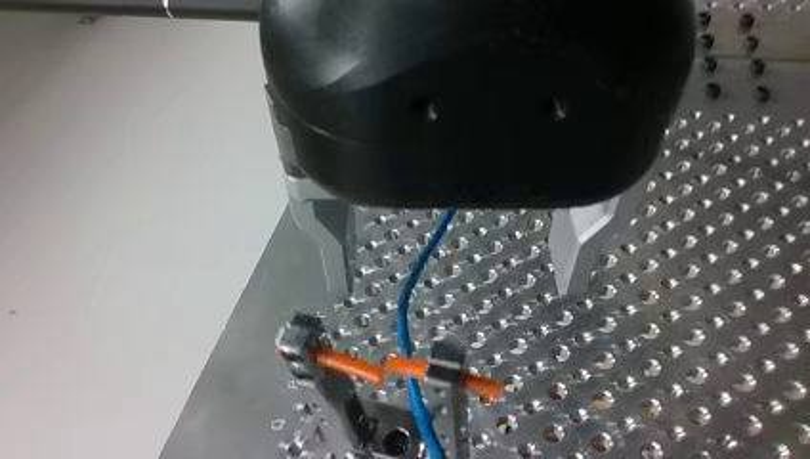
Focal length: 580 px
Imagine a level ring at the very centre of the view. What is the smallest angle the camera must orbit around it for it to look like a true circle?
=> Roughly 42 degrees.
